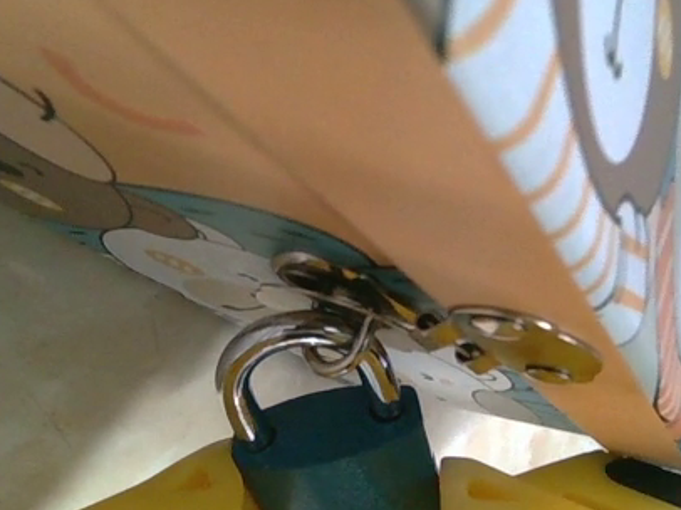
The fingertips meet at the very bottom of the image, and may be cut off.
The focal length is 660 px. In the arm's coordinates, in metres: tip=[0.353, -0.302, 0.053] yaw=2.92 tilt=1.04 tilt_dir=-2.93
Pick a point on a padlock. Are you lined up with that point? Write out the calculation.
Padlock: at (337, 463)
Going straight down, the gripper lands at: (175, 439)
Gap right in the image ~ -0.014 m, ignoring height (the point only appears right of the landing spot because of the viewpoint)
Gap up in the image ~ 0.010 m, ignoring height (the point only appears below the landing spot because of the viewpoint)
Image right, in the arm's axes = (cos(yaw), sin(yaw)) = (cos(2.92), sin(2.92)) = (-0.976, 0.220)
Image up, in the arm's axes = (-sin(yaw), cos(yaw)) = (-0.220, -0.976)
Move = gap right * image right + gap up * image up = -0.014 * (-0.976, 0.220) + 0.010 * (-0.220, -0.976) = (0.011, -0.013) m
Goal = tip + move = (0.353, -0.302) + (0.011, -0.013) = (0.364, -0.315) m
Distance to move = sqrt(0.011**2 + (-0.013)**2) = 0.017 m
Lined up (within 0.02 m)? 0.017 < 0.02, so yes
